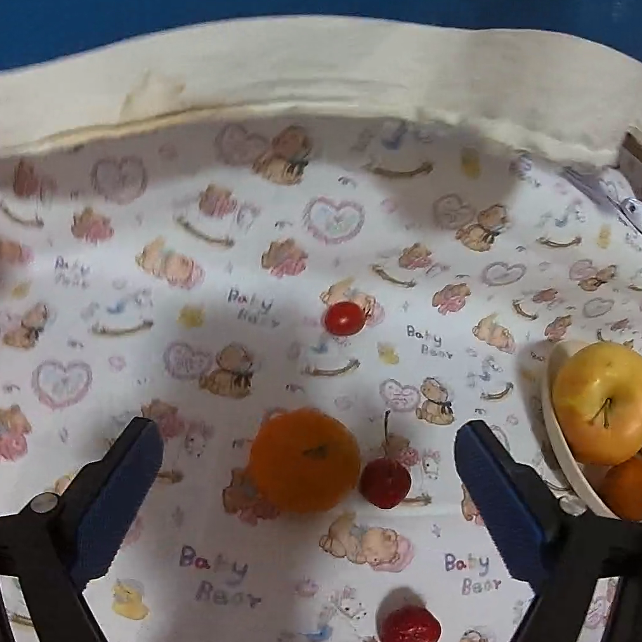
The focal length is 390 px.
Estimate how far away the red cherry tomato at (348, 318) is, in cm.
26.0
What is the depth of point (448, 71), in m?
0.125
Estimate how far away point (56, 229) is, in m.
0.217
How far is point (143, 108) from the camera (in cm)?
13.5
